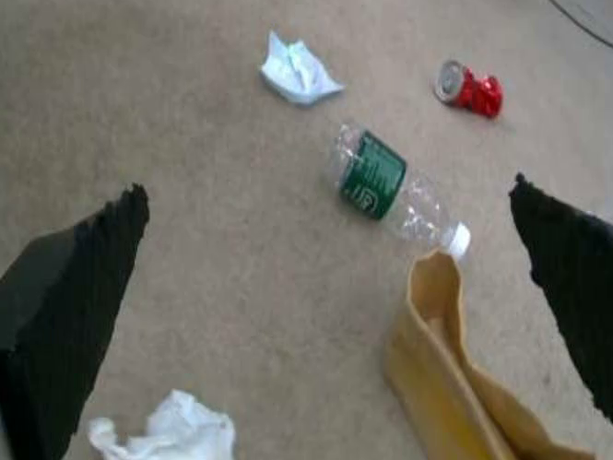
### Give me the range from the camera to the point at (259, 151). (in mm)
496 mm or so.

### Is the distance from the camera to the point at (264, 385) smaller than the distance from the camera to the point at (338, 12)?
Yes

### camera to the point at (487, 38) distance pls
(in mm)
The depth is 1069 mm.

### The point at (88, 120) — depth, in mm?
Looks like 422 mm.

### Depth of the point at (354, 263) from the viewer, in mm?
I'd say 457 mm.

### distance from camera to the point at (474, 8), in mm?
1173 mm, roughly.

